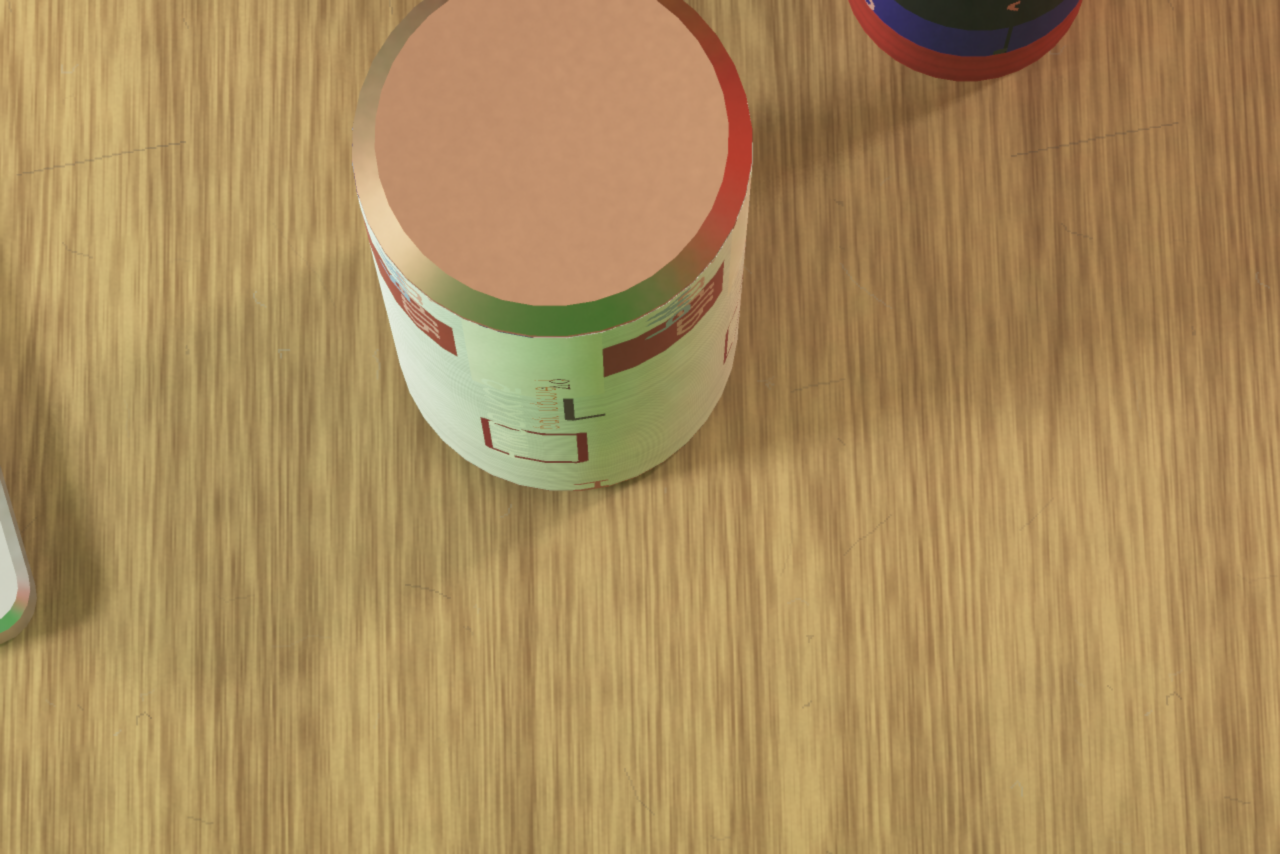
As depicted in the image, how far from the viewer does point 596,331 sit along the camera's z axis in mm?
617

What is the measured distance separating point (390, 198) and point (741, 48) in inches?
6.01

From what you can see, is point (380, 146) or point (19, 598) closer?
point (380, 146)

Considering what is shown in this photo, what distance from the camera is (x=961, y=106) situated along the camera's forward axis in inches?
29.52

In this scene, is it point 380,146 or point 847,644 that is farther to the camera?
point 847,644

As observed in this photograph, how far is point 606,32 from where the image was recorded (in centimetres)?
62.5

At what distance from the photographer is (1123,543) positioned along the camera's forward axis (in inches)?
28.69

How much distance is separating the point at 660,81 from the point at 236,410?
0.149 meters

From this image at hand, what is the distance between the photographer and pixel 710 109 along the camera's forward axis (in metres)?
0.622

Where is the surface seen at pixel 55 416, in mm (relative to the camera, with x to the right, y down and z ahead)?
(-113, -2, 735)

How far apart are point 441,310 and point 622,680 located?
0.125m

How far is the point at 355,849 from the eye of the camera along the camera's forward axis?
0.715 metres

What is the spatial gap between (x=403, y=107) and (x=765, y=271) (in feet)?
0.451

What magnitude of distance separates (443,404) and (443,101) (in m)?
0.087

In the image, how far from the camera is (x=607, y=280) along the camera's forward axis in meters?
0.615

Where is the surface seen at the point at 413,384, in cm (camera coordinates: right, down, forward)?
(-4.2, -0.8, 71.1)

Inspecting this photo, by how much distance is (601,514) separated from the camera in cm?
73.0

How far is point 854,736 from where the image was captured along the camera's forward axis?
2.362ft

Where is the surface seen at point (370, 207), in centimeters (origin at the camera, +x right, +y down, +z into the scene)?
(-4.4, -3.6, 62.1)

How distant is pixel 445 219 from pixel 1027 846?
182 mm
